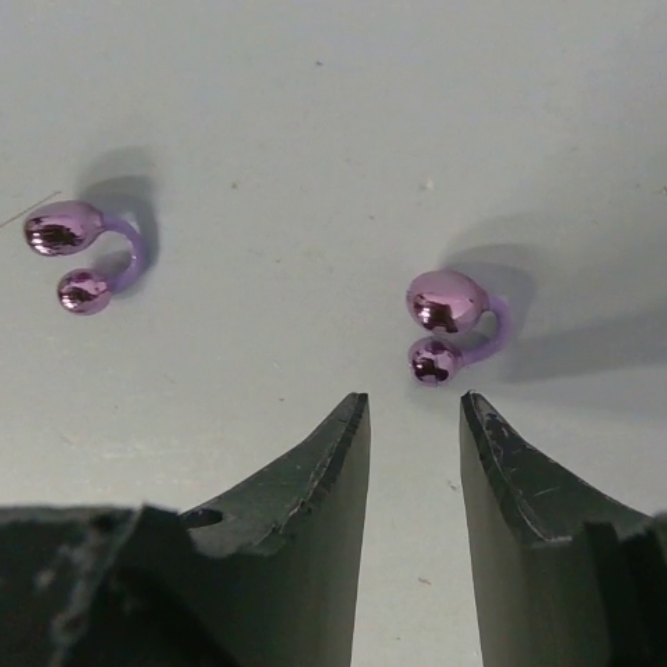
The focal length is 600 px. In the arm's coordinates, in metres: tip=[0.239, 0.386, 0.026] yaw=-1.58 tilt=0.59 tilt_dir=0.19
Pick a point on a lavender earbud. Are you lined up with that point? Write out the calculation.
Lavender earbud: at (449, 302)
Going straight down, the gripper lands at: (420, 387)
Offset right in the image ≈ 0.009 m
Offset up in the image ≈ 0.027 m
Image right, in the arm's axes = (cos(yaw), sin(yaw)) = (cos(-1.58), sin(-1.58)) = (-0.009, -1.000)
Image up, in the arm's axes = (-sin(yaw), cos(yaw)) = (1.000, -0.009)
Move = offset right * image right + offset up * image up = 0.009 * (-0.009, -1.000) + 0.027 * (1.000, -0.009) = (0.027, -0.009) m
New position = tip + move = (0.239, 0.386) + (0.027, -0.009) = (0.266, 0.377) m
Distance to move = sqrt(0.027^2 + (-0.009)^2) = 0.028 m
Lined up (within 0.02 m)? 0.028 >= 0.02, so no
